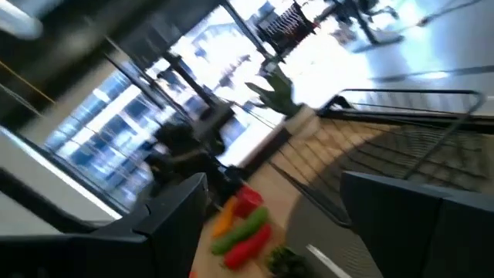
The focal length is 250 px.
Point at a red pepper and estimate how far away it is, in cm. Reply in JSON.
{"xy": [245, 250], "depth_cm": 51.7}
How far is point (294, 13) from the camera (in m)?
2.954
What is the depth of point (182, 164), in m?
0.603
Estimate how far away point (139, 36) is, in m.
3.028
